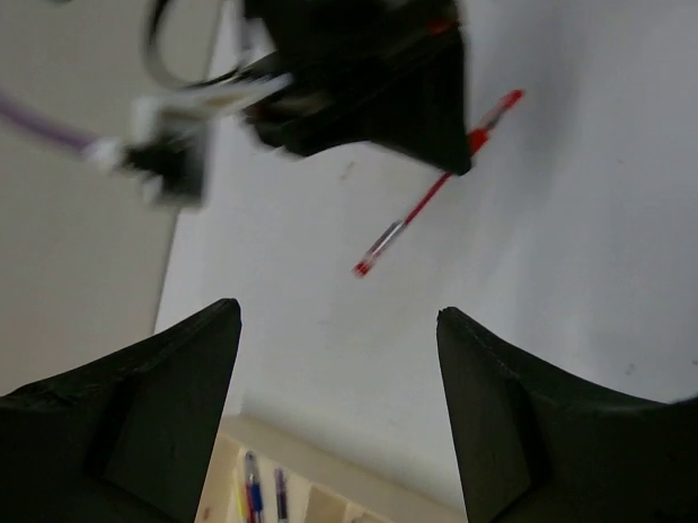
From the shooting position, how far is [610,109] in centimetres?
36.7

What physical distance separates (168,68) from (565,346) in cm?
63.7

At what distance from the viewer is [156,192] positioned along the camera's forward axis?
0.176 meters

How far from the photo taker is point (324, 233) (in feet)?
1.705

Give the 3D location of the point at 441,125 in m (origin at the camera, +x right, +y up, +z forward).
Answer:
(0.049, 0.072, 0.234)

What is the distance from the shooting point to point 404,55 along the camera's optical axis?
0.190 m

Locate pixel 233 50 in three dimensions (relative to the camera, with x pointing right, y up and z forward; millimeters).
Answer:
(-177, 326, 684)

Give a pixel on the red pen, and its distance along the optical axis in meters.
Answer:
(434, 188), 0.448 meters

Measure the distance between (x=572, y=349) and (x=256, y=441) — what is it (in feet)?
1.051

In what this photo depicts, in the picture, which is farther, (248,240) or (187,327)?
(248,240)

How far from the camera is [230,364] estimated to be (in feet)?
0.459

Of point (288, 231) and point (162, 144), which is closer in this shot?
point (162, 144)

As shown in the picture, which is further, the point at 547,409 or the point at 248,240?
the point at 248,240

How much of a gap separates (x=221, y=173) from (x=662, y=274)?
0.550 metres

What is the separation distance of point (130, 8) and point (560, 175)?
0.586 meters

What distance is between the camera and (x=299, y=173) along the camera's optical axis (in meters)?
0.560

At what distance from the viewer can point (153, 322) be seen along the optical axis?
67.8cm

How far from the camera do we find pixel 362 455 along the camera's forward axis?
0.443 metres
